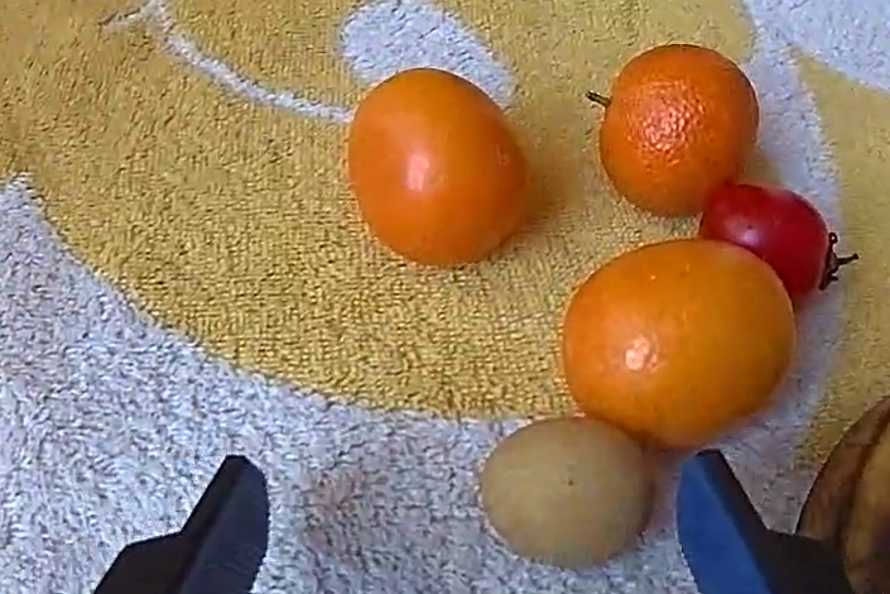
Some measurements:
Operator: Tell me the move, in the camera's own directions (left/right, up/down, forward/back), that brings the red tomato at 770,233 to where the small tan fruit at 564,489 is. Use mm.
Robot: left 47 / down 41 / back 35
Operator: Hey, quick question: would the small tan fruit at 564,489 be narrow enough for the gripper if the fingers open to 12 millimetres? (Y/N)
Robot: N
